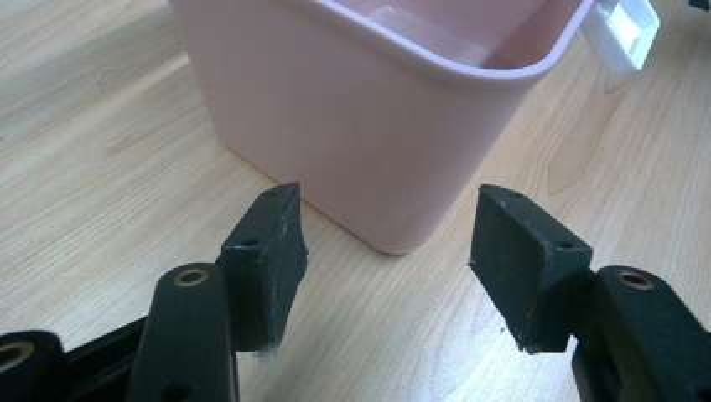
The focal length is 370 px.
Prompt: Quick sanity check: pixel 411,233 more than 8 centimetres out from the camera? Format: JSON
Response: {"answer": true}

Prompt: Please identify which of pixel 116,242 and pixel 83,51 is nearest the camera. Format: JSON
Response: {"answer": "pixel 116,242"}

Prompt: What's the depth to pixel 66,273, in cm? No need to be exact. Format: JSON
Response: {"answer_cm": 18}

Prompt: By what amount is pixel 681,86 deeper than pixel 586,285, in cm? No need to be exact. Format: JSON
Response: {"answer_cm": 23}

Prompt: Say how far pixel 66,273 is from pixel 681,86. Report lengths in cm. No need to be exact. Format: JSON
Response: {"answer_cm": 45}

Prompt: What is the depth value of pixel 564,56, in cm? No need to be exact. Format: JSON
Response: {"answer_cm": 31}

